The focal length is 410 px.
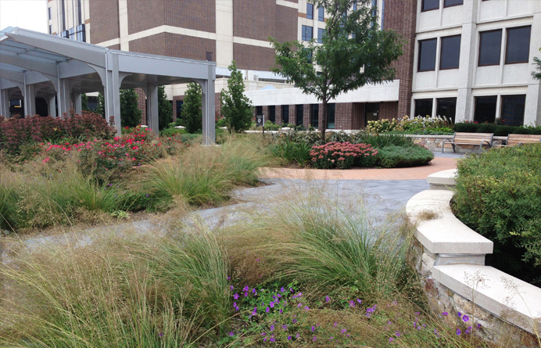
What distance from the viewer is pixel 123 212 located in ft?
17.3

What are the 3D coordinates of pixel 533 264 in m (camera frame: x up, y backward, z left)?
(-0.68, -3.05, -1.98)

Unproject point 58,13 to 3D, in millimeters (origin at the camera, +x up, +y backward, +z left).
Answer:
(21584, -54656, 28585)

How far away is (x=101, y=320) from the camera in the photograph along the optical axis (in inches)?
90.2

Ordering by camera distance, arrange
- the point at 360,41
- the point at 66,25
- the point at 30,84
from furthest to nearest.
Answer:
the point at 66,25, the point at 30,84, the point at 360,41

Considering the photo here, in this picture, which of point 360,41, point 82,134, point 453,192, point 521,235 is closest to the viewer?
point 521,235

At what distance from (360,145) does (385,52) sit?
3.16m

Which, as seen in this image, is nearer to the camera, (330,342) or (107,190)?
(330,342)

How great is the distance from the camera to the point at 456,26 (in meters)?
22.0

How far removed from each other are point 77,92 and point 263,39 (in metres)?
24.8

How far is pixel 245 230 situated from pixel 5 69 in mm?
21019

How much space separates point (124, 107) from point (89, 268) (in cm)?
2521

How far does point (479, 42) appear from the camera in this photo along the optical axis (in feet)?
71.3

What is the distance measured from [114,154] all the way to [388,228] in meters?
5.13

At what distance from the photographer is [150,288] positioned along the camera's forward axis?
2600 millimetres

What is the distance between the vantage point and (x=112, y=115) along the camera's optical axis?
1409cm

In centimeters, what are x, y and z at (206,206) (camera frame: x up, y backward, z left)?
(-50, -615, 97)

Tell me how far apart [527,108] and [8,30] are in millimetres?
21910

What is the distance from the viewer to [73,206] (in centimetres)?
521

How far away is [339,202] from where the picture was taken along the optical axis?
4211 mm

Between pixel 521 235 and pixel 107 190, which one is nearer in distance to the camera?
pixel 521 235

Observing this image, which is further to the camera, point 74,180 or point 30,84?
point 30,84

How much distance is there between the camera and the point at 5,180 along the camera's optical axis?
5492 mm
